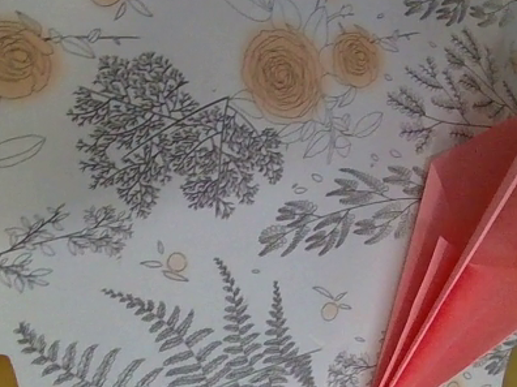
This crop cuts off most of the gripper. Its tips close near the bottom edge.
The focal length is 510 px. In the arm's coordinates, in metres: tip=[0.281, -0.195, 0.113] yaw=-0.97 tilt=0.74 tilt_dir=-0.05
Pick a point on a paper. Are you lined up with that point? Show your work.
Paper: at (468, 289)
Where the gripper would land if it went straight down: (123, 317)
Error right in the picture ≈ 0.161 m
Error up in the picture ≈ 0.002 m
Picture right, in the arm's axes = (cos(yaw), sin(yaw)) = (cos(-0.97), sin(-0.97)) = (0.565, -0.825)
Picture up, in the arm's axes = (-sin(yaw), cos(yaw)) = (0.825, 0.565)
Move = error right × picture right + error up × picture up = 0.161 × (0.565, -0.825) + 0.002 × (0.825, 0.565) = (0.093, -0.132) m
New position = tip + move = (0.281, -0.195) + (0.093, -0.132) = (0.374, -0.327) m
Length of the move = √(0.093² + (-0.132)²) = 0.161 m
Lined up (within 0.02 m)? 0.161 ≥ 0.02, so no
